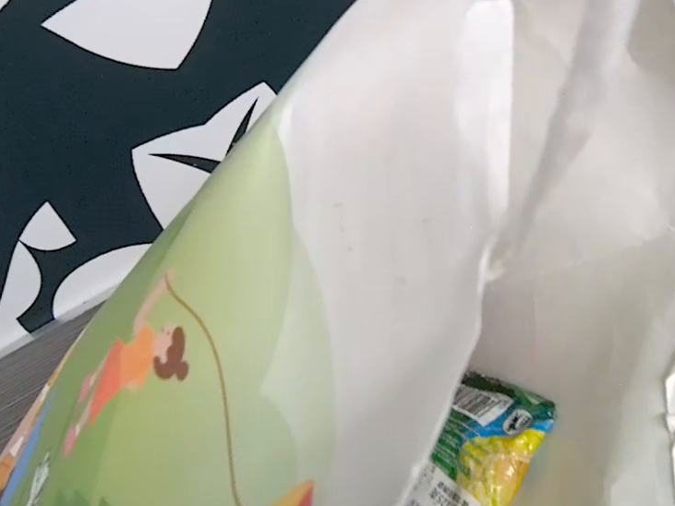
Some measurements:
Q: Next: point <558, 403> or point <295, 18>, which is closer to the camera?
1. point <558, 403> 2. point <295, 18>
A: 1.
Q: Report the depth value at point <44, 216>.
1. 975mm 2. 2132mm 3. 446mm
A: 3.
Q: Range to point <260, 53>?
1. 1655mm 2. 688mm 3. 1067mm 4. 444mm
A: 4.
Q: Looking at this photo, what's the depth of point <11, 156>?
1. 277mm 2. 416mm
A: 2.
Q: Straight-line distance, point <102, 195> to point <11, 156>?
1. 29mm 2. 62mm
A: 2.
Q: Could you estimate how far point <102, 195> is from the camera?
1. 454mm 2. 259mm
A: 1.
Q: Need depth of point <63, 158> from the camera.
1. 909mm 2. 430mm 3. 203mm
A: 2.
